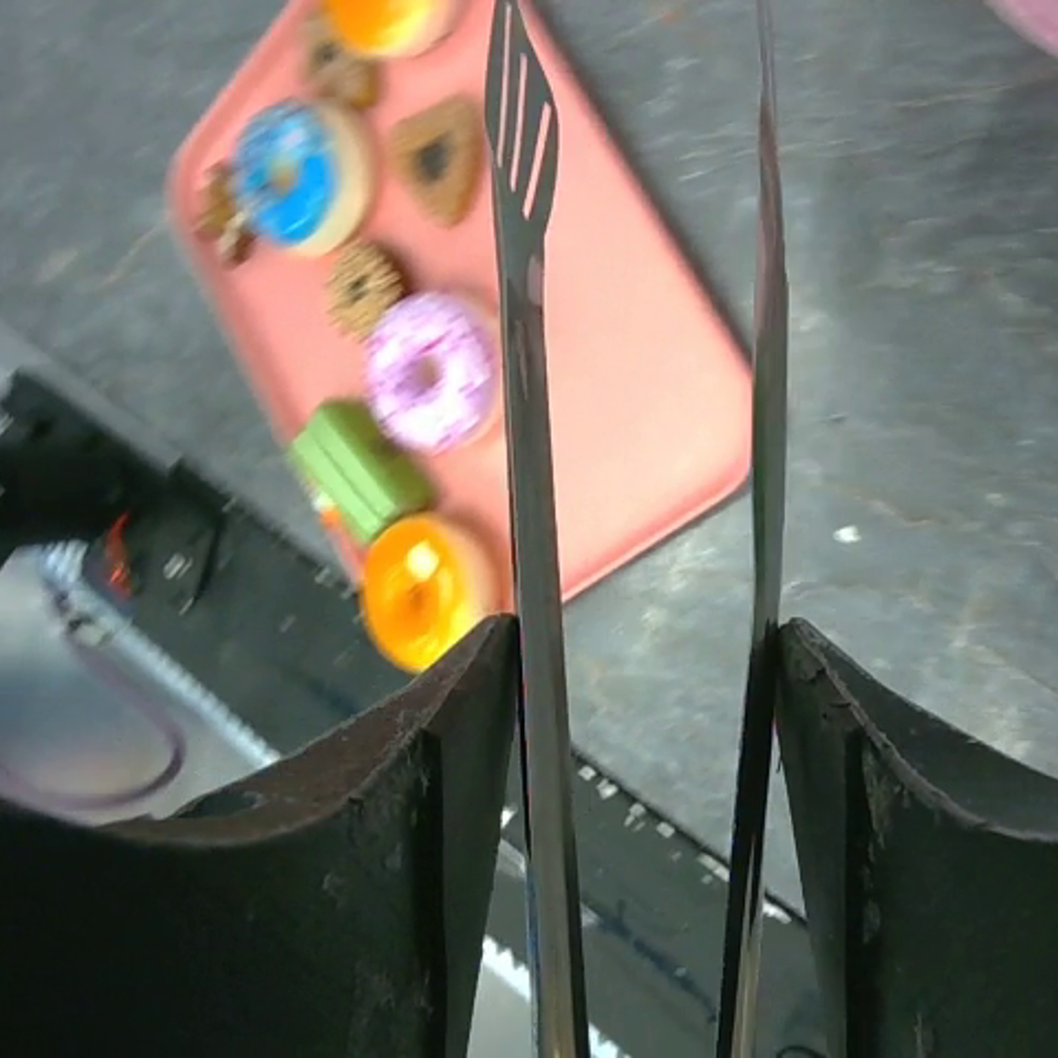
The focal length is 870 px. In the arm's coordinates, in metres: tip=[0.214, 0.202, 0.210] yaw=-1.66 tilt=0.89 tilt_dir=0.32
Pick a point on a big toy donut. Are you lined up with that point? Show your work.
Big toy donut: at (303, 175)
Going straight down, the gripper lands at: (876, 535)
Offset right in the picture ~ -0.247 m
Offset up in the picture ~ 0.157 m
Picture right, in the arm's axes = (cos(yaw), sin(yaw)) = (cos(-1.66), sin(-1.66)) = (-0.089, -0.996)
Picture up, in the arm's axes = (-sin(yaw), cos(yaw)) = (0.996, -0.089)
Move = offset right * picture right + offset up * picture up = -0.247 * (-0.089, -0.996) + 0.157 * (0.996, -0.089) = (0.178, 0.232) m
Target = tip + move = (0.214, 0.202) + (0.178, 0.232) = (0.392, 0.434) m
Distance to move = sqrt(0.178**2 + 0.232**2) = 0.292 m
Lined up (within 0.02 m)? 0.292 >= 0.02, so no
